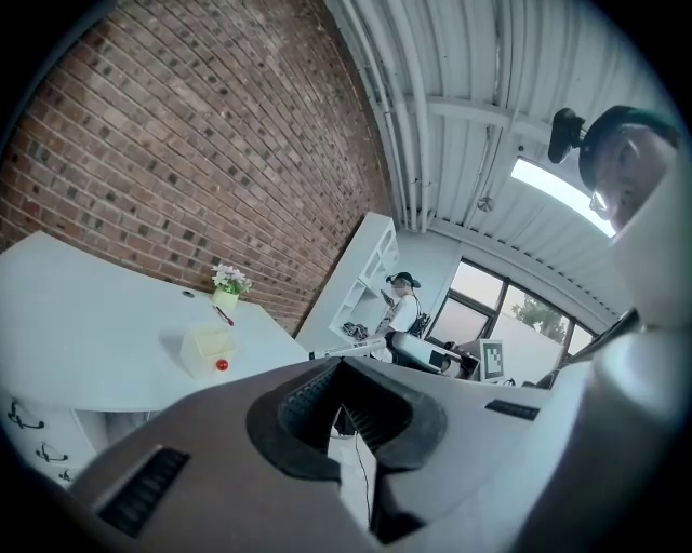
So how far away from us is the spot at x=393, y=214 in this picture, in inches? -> Looks like 87.5 in.
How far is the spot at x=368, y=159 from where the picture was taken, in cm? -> 128.1 cm, roughly.
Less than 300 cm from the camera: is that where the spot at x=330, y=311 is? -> yep
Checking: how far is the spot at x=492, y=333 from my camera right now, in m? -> The depth is 1.936 m.
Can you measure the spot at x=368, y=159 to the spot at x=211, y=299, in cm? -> The distance is about 157.6 cm.
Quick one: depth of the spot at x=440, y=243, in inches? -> Roughly 92.9 in from the viewpoint.
